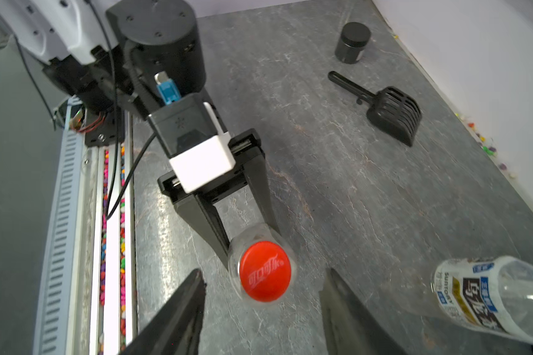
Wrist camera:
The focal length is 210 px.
Q: A curtain drawn sideways across the camera's view hides the red cap near (265,266) sooner than the shorter bottle near (497,296). Was it drawn from the right or left?
A: left
Q: In a re-render with exponential distance fog, which would show stronger contrast, the red cap near (265,266) or the shorter bottle near (497,296)?
A: the red cap
Q: Suppose a hand passes sideways just in front of the lens, blocking the red cap near (265,266) earlier than the shorter bottle near (497,296). From which side, right or left, did it enter?
A: left
Q: Suppose a depth-based mist overlay is applied to the picture. Which of the shorter bottle near (497,296) or the red cap near (265,266) would be hidden more by the mist?
A: the shorter bottle
